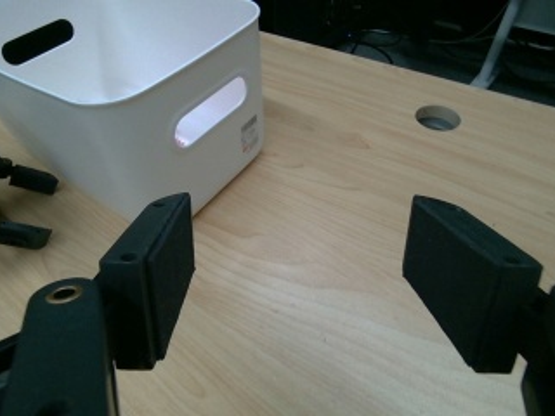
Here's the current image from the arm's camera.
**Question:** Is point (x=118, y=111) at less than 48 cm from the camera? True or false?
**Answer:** True

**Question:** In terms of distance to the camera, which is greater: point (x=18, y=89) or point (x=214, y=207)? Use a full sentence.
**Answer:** Between point (x=18, y=89) and point (x=214, y=207), the greater distance from the camera belongs to point (x=214, y=207).

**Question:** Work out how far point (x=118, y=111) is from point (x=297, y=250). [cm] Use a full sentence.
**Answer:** The real-world distance between point (x=118, y=111) and point (x=297, y=250) is approximately 17.9 cm.

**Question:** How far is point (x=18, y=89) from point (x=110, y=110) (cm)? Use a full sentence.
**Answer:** A straight line from point (x=18, y=89) to point (x=110, y=110) would be 9.6 cm long.

